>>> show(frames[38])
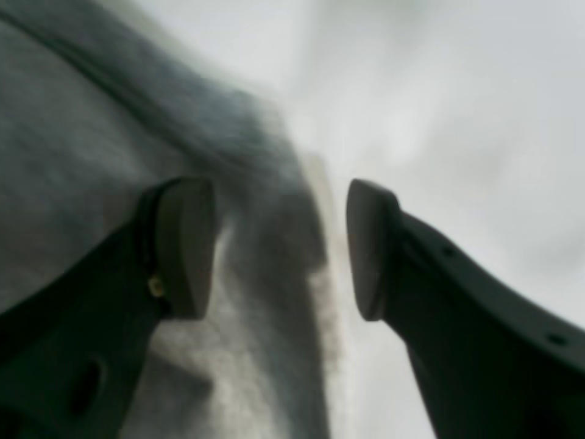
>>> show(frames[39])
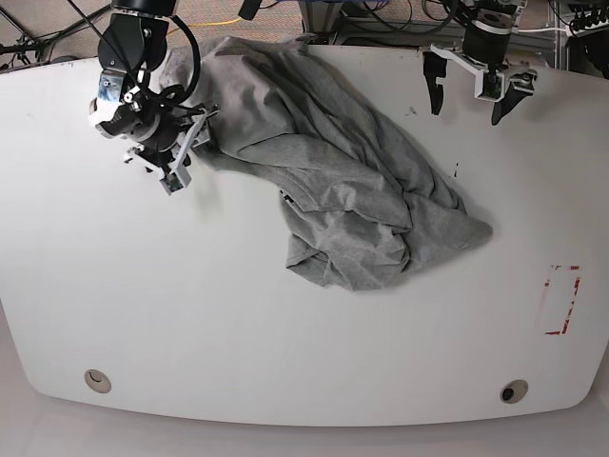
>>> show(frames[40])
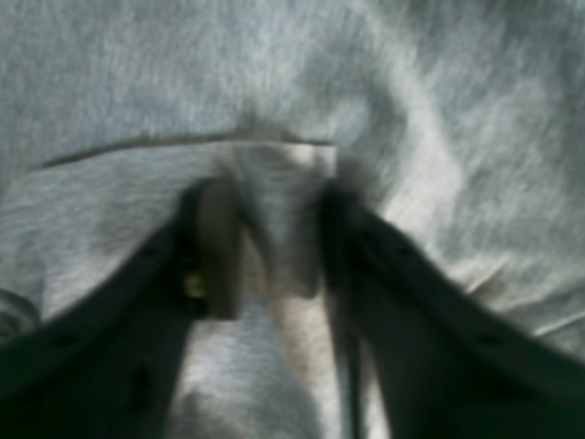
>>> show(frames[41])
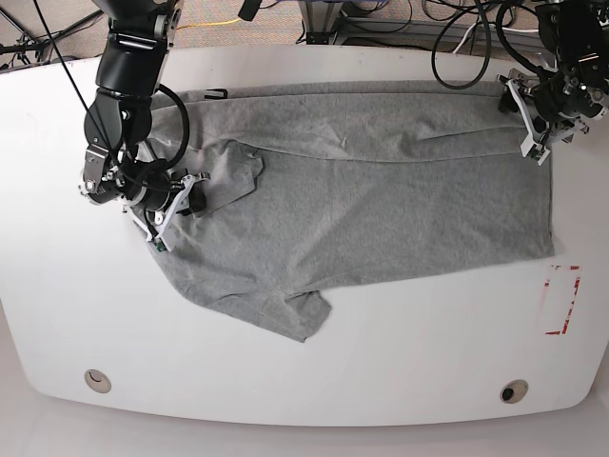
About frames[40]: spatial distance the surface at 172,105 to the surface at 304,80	2 inches.
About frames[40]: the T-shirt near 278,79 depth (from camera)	5 inches.
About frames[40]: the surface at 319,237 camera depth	4 inches.
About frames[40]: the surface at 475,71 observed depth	4 inches.
